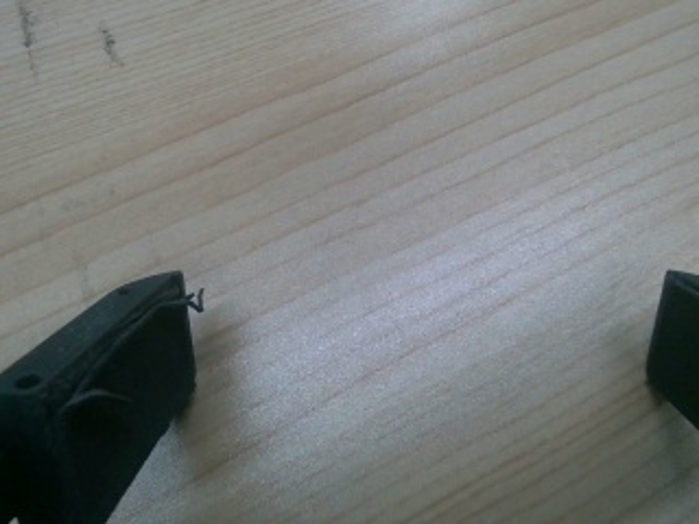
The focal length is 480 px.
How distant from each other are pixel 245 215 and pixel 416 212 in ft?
0.135

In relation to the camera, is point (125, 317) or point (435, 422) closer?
point (125, 317)

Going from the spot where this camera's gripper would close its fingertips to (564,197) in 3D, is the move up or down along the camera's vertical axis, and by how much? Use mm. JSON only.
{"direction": "up", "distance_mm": 23}

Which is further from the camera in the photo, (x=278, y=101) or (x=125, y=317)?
(x=278, y=101)

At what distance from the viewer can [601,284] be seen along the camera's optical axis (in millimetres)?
106

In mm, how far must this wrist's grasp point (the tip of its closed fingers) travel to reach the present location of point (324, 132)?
47

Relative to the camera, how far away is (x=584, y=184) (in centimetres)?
11.6

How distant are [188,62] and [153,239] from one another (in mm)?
55

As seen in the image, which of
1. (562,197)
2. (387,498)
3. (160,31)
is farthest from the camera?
(160,31)

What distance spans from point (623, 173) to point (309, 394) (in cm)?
9.4

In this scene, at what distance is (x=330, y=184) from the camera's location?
118 mm

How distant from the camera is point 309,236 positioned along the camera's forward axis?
0.113 meters

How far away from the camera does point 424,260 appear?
110 millimetres

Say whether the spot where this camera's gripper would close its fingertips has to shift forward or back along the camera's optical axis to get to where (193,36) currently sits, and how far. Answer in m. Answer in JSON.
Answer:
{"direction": "forward", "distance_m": 0.025}

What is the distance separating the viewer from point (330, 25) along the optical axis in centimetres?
13.8

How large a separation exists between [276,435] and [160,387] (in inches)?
1.13

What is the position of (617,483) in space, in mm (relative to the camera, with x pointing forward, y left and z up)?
(91, -53, -44)

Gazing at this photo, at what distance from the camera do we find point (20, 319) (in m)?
0.107

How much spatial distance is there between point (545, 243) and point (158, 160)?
0.321ft

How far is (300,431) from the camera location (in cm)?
9.7

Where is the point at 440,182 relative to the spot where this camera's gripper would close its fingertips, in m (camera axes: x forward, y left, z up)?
(0.004, -0.009, 0.027)

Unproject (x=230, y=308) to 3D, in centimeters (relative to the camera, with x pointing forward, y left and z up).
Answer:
(10.7, 2.6, -1.0)

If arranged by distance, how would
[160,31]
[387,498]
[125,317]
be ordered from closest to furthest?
1. [125,317]
2. [387,498]
3. [160,31]

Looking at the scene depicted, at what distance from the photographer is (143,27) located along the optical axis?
0.139 m

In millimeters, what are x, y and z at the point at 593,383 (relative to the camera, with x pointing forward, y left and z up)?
(98, -52, -26)

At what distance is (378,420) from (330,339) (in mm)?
20
